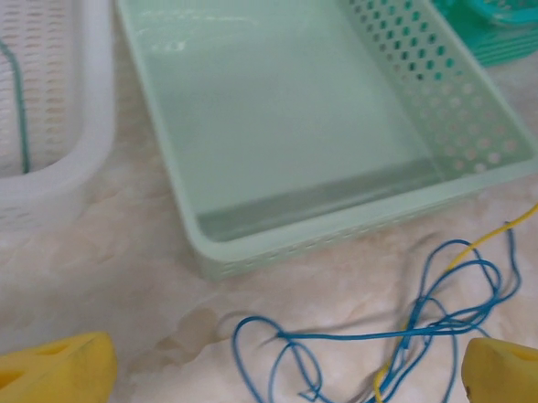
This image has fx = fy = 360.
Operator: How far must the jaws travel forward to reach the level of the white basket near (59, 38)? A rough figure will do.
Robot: 261 millimeters.
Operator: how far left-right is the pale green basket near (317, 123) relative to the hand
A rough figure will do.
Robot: Right 25 millimeters.
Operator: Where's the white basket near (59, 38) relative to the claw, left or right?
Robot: Left.
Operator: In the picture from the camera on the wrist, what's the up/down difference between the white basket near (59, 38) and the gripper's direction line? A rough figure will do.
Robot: Up 79 millimeters.
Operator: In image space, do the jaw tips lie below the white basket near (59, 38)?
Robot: Yes.
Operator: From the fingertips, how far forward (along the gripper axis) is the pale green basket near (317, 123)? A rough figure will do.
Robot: 263 millimeters.
